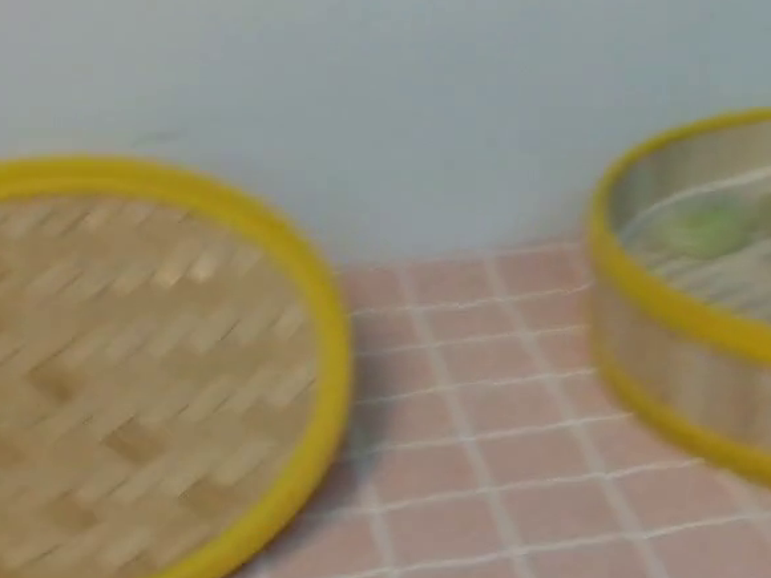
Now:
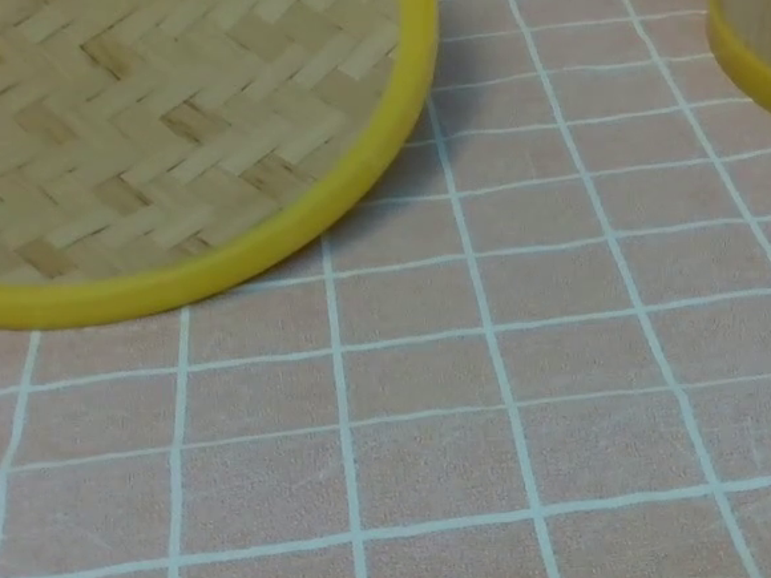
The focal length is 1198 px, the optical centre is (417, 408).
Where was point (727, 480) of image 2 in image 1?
out of view
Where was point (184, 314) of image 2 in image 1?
out of view
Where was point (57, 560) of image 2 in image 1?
out of view
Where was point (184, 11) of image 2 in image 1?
[131, 339]
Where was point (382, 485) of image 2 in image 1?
out of view
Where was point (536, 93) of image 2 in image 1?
[446, 407]
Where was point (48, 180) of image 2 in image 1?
[5, 501]
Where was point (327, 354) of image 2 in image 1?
out of view
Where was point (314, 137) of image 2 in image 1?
[251, 461]
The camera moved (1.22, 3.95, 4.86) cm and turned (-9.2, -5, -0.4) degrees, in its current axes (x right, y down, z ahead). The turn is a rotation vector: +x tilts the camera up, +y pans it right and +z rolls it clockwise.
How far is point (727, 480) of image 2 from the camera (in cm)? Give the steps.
In image 1: out of view, so can't triangulate
Depth ≈ 31.6 cm
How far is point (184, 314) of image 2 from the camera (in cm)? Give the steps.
In image 1: out of view, so can't triangulate
Depth ≈ 38.3 cm
